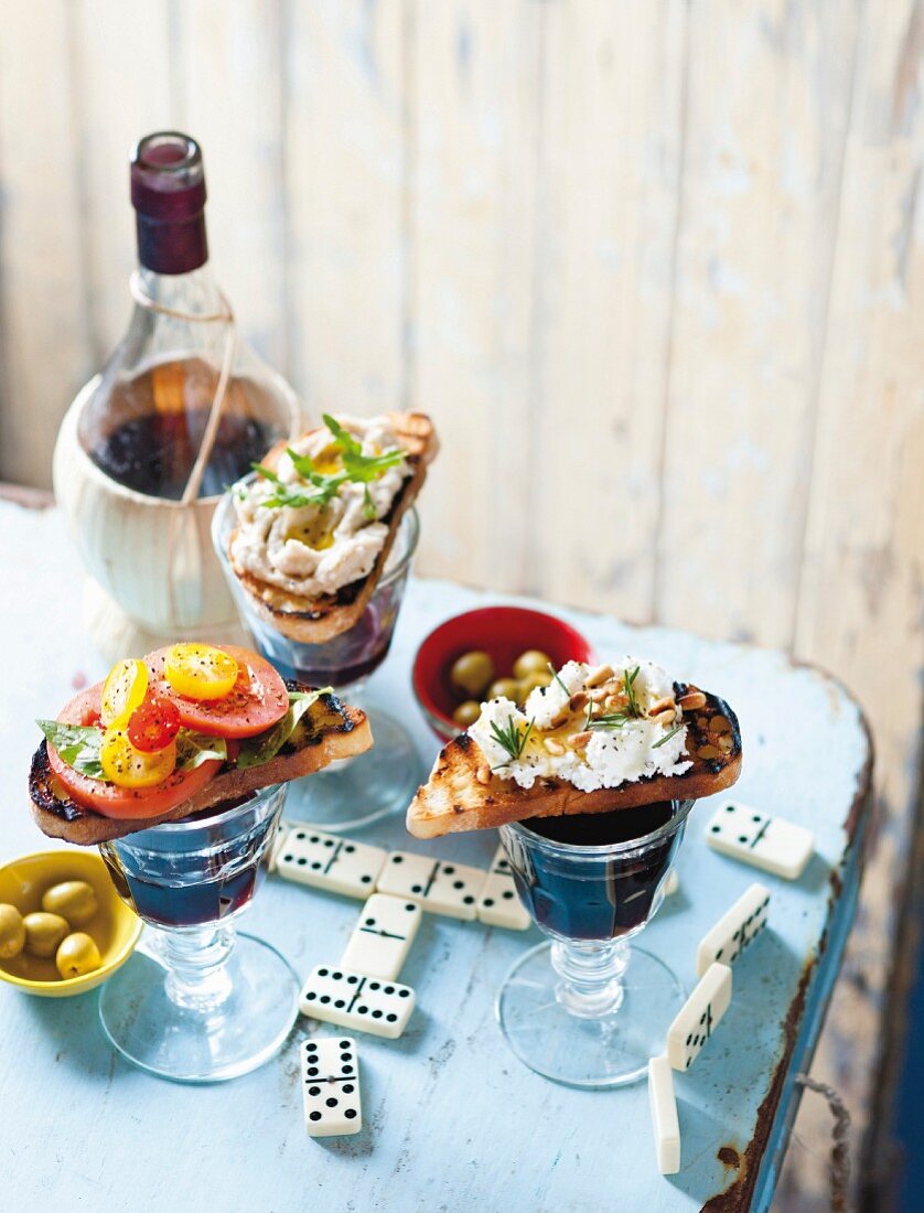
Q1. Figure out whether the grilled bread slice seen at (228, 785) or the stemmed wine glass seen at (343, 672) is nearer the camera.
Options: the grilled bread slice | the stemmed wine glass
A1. the grilled bread slice

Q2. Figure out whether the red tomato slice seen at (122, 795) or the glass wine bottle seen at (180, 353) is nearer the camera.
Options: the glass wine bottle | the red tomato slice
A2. the red tomato slice

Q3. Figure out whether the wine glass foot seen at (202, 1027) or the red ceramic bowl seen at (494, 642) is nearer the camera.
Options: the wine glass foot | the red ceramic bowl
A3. the wine glass foot

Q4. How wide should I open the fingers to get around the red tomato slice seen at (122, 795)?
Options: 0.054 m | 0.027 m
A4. 0.054 m

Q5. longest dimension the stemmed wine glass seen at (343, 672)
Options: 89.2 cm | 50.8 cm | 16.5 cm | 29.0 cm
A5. 16.5 cm

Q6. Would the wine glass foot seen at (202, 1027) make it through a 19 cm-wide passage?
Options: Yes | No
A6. Yes

